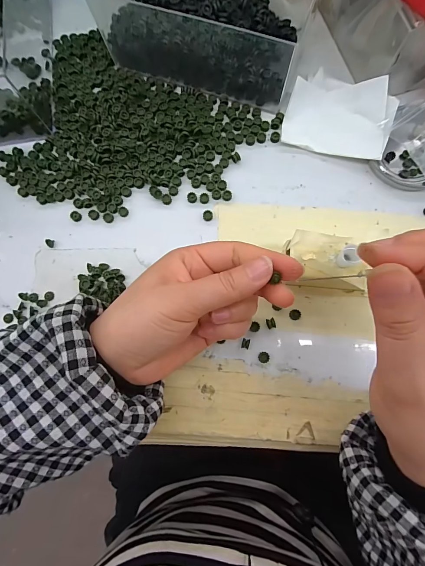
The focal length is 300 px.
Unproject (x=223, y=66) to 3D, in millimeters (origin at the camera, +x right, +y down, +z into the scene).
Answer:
(10, -188, 262)

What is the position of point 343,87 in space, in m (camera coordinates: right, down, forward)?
(0.118, -0.177, 0.273)

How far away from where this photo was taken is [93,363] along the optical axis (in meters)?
0.162

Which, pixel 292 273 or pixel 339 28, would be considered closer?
pixel 292 273

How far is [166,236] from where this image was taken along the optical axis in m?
0.271

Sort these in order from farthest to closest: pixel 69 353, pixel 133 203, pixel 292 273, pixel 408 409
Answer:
pixel 133 203 > pixel 292 273 > pixel 69 353 > pixel 408 409

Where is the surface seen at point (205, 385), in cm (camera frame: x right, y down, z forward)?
(-0.6, 8.3, 24.4)

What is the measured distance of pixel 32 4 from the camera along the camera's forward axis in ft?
1.022

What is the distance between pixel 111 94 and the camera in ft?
0.953

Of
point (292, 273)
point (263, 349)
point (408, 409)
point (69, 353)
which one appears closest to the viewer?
point (408, 409)

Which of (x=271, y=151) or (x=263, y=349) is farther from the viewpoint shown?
(x=271, y=151)

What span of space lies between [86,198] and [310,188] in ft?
0.663

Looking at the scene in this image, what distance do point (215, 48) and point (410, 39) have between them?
148mm

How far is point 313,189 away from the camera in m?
0.271

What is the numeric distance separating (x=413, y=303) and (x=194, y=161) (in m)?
0.219

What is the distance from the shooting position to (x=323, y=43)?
0.299m

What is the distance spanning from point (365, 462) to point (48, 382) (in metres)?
0.198

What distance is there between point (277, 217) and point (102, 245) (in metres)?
0.159

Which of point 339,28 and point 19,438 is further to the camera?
point 339,28

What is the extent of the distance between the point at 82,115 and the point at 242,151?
15.5 centimetres

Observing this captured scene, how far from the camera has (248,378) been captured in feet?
0.799

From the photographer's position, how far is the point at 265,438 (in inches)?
9.26

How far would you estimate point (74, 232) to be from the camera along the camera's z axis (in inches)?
10.80
